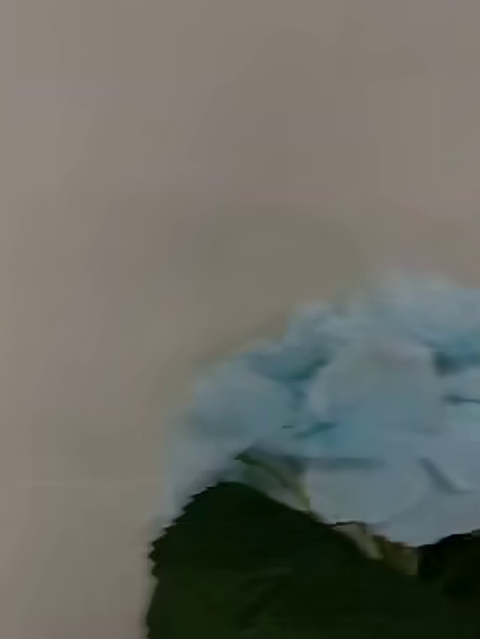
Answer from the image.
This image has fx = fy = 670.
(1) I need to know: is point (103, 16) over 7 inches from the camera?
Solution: yes
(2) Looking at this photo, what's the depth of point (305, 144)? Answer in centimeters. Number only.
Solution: 27.1
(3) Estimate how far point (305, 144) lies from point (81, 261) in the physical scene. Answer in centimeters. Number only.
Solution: 10.2
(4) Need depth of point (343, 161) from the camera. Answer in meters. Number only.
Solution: 0.275
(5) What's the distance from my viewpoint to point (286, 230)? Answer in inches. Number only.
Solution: 10.5
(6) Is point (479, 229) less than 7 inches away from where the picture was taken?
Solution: no
